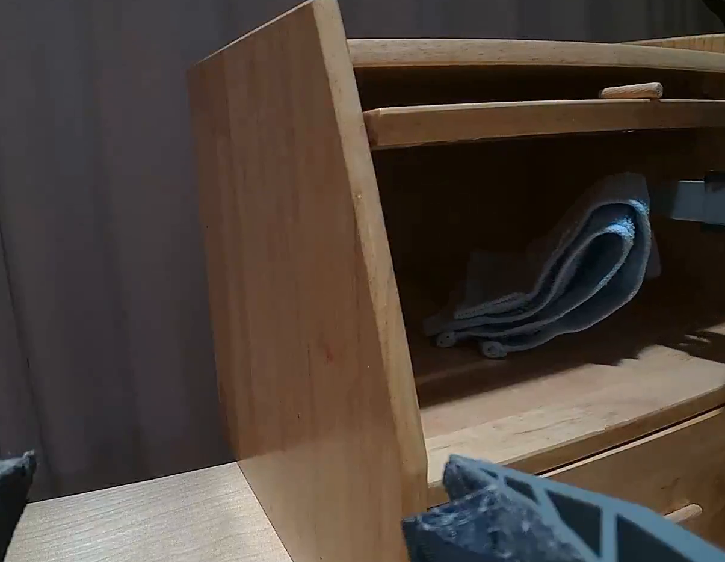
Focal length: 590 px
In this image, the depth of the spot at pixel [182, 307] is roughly 1060 millimetres.
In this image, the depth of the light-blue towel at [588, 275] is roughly 400 millimetres.
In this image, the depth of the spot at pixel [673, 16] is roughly 1437 millimetres.
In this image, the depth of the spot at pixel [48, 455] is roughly 999 millimetres.
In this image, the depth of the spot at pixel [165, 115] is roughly 990 millimetres.
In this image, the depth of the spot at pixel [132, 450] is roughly 1071 millimetres.
